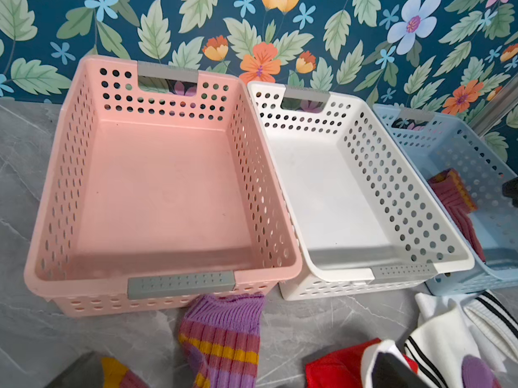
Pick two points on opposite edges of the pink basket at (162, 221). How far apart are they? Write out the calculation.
Actual size: about 21.3 cm
Opposite edges: (45, 180), (288, 215)
Size in the image = sqrt((288 - 45)^2 + (215 - 180)^2) = 246 px
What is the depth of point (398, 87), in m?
0.571
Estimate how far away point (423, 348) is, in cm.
32.1
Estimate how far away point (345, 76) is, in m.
0.519
